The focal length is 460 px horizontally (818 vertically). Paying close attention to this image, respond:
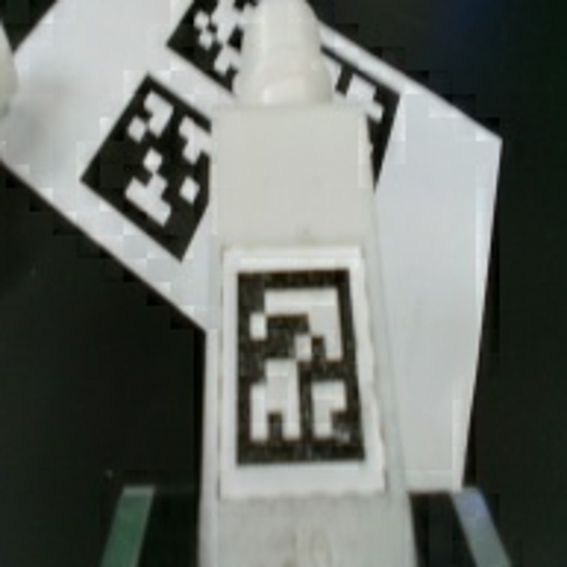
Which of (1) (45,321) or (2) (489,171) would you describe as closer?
(1) (45,321)

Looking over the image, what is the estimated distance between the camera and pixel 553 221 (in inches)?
8.48

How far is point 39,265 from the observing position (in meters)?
0.169

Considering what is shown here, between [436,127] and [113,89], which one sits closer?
[113,89]

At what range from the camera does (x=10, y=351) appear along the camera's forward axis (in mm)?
155

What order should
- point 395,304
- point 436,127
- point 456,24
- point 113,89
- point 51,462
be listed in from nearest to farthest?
point 51,462 → point 395,304 → point 113,89 → point 436,127 → point 456,24

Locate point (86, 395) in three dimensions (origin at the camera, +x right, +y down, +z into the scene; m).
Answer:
(-0.066, 0.021, 0.154)

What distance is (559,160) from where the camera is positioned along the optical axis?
23.2 cm

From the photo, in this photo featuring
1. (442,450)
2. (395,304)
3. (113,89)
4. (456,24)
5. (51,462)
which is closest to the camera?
(51,462)

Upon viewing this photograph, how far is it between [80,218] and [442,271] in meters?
0.146

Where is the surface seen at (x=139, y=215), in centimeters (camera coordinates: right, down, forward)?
(-5.7, -1.5, 18.3)

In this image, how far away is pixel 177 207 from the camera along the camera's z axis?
0.616ft

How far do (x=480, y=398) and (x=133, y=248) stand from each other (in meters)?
0.134

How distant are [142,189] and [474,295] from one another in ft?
0.452

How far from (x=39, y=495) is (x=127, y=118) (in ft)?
0.323

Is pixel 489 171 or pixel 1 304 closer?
pixel 1 304

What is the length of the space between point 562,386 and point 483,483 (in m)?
0.046

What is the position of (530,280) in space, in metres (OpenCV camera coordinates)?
(0.104, -0.001, 0.200)

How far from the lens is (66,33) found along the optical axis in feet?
0.707

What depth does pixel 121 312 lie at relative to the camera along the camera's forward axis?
0.166 metres

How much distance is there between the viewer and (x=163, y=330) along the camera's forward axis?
0.545 ft

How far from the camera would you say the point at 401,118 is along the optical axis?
0.227m

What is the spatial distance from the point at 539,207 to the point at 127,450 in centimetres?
18.8
